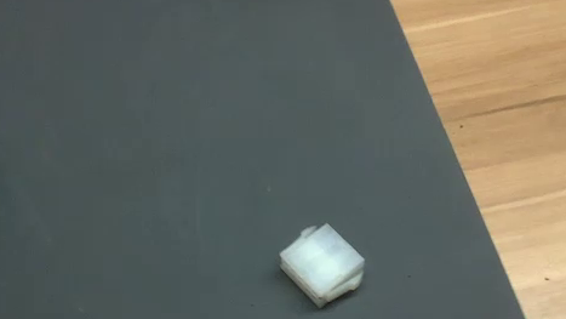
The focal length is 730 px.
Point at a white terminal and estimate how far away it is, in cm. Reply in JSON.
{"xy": [319, 261], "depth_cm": 28.3}
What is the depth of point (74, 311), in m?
0.29
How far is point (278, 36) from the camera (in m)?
0.36
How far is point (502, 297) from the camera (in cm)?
28.6
